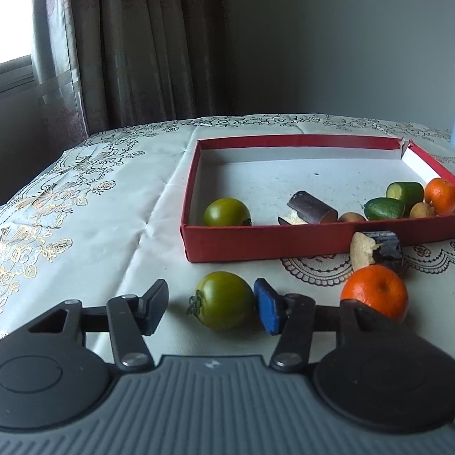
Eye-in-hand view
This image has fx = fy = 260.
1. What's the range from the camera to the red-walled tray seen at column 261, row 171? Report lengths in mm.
The red-walled tray seen at column 261, row 171 sits about 310 mm away.
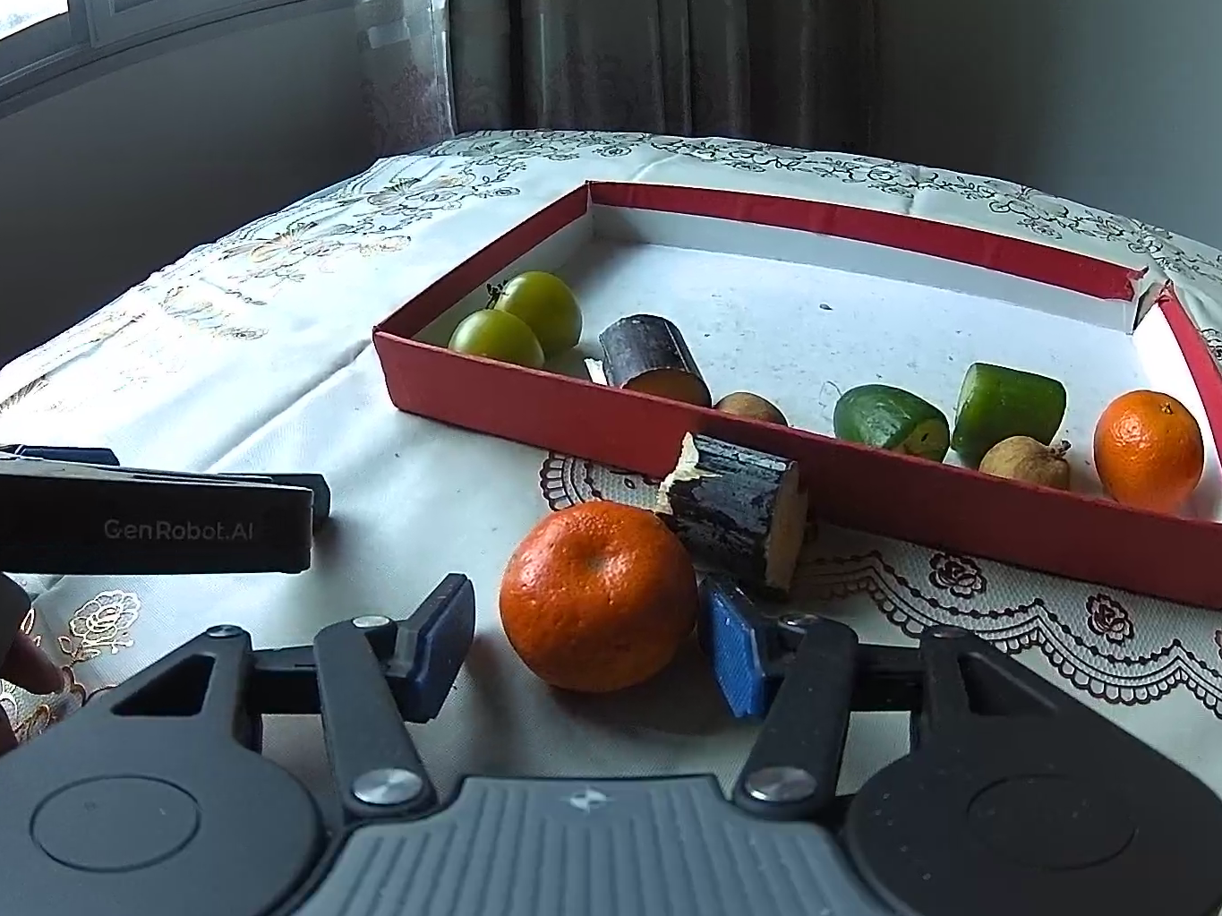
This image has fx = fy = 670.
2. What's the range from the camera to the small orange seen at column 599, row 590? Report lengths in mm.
The small orange seen at column 599, row 590 sits about 138 mm away.
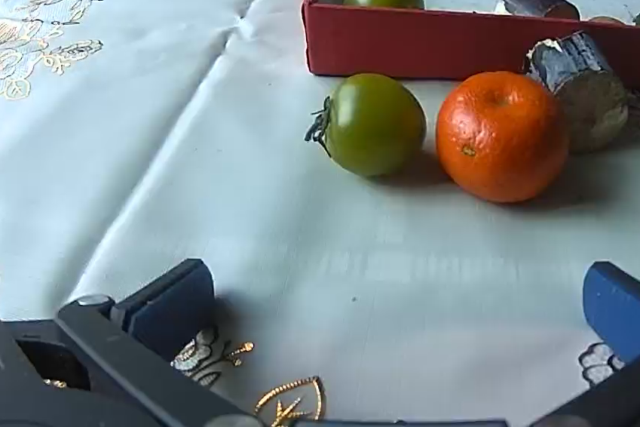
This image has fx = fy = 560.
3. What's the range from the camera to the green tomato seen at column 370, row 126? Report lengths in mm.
The green tomato seen at column 370, row 126 sits about 181 mm away.
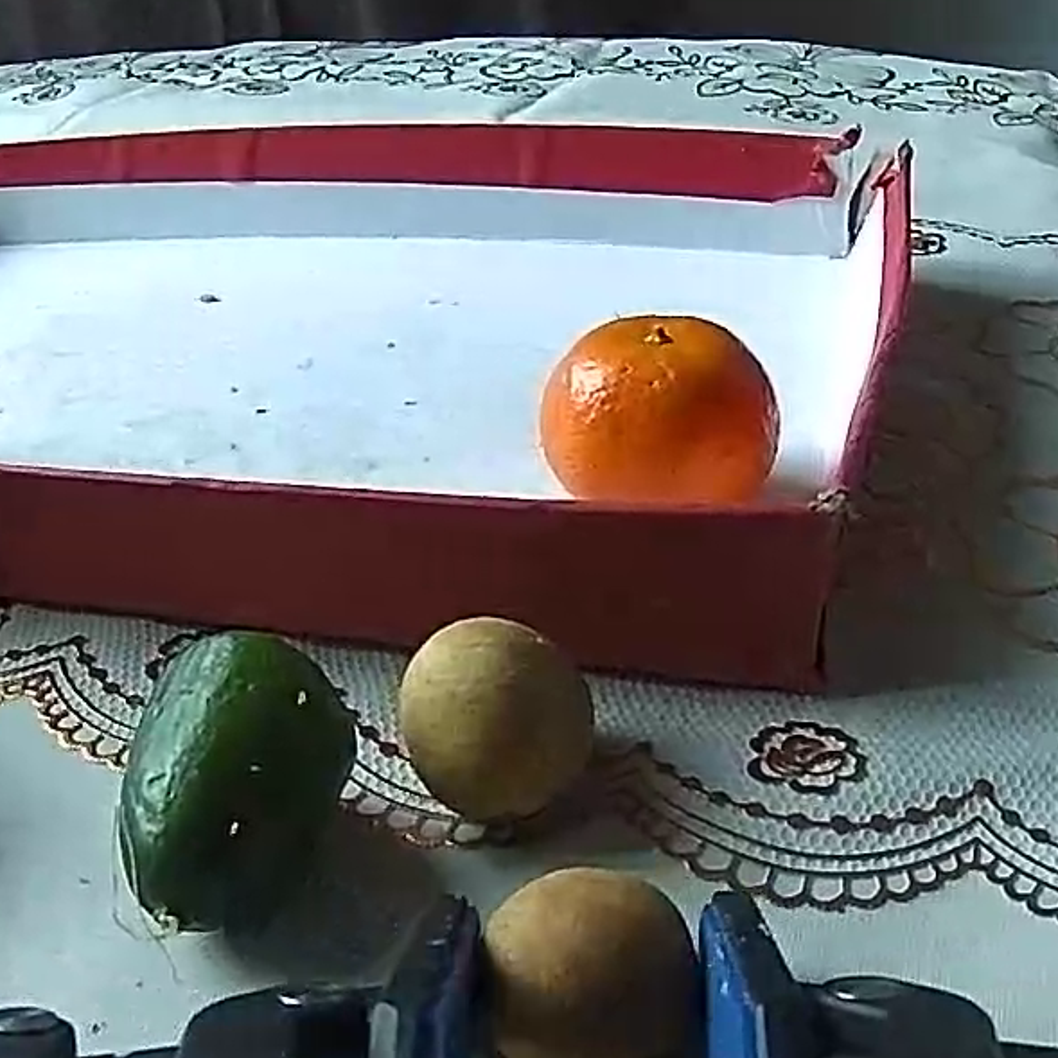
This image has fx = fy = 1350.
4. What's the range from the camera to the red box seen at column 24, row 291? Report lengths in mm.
The red box seen at column 24, row 291 sits about 370 mm away.
